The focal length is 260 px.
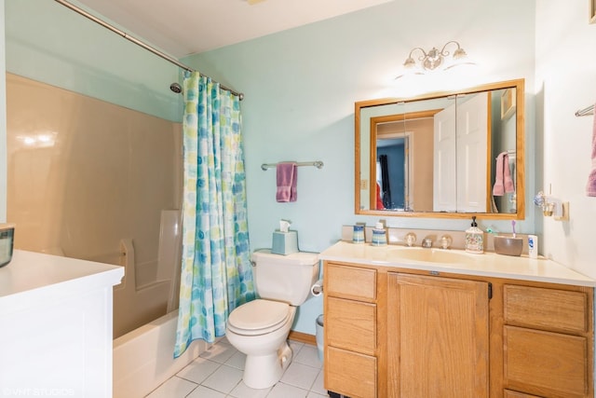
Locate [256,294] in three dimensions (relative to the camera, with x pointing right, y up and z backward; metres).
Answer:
(-0.36, -0.82, -2.25)

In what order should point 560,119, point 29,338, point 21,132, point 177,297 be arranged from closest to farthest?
1. point 29,338
2. point 560,119
3. point 21,132
4. point 177,297

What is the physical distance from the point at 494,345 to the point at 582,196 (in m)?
0.77

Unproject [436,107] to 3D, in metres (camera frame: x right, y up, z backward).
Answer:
(0.92, 0.61, -1.74)

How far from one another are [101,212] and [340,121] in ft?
6.33

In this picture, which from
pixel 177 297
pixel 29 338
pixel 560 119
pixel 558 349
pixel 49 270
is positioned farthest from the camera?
pixel 177 297

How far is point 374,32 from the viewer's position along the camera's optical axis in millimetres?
1876

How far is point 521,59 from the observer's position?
157cm

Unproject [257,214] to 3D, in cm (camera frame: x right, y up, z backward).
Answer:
(-35, -14, -230)

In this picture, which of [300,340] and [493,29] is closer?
[493,29]

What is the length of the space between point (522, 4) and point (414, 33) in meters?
0.58

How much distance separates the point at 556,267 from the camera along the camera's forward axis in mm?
1266

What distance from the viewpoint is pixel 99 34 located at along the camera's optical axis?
6.49ft

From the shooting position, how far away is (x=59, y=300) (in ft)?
1.91

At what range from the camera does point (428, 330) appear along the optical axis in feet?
4.27

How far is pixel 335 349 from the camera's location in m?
1.49

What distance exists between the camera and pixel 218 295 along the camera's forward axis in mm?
1846

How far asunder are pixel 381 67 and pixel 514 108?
857mm

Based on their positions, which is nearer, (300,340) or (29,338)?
(29,338)

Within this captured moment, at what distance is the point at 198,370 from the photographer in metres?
1.80

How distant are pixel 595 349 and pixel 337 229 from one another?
136 cm

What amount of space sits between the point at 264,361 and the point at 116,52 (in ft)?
8.37

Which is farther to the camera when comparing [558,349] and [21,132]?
[21,132]
